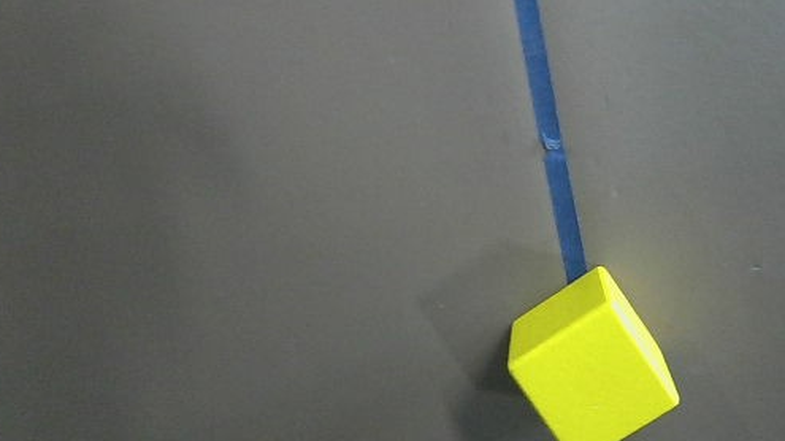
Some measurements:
would the yellow block be more than 70 millimeters across
Return a boolean.

False

How far back from the lens is the yellow block? No need to be exact.

281 millimeters.

